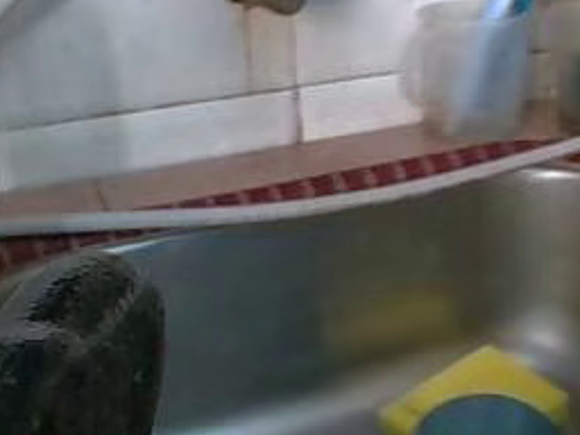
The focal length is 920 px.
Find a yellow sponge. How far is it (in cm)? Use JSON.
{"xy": [488, 370], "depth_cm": 57.4}
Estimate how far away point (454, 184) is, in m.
0.545
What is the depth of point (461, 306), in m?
0.587
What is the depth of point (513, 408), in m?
0.467
